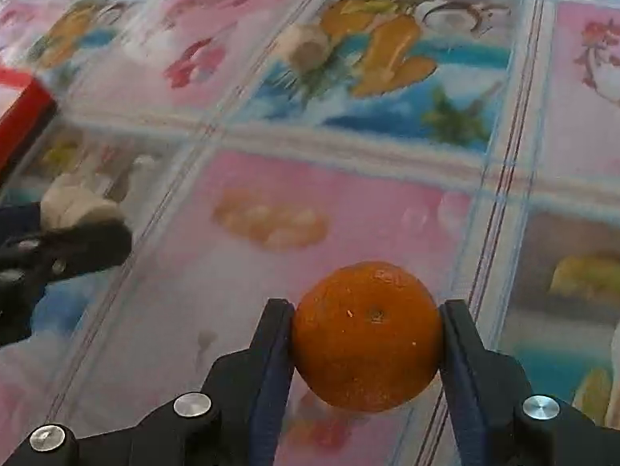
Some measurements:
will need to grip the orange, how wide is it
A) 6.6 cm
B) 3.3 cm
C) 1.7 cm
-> B)
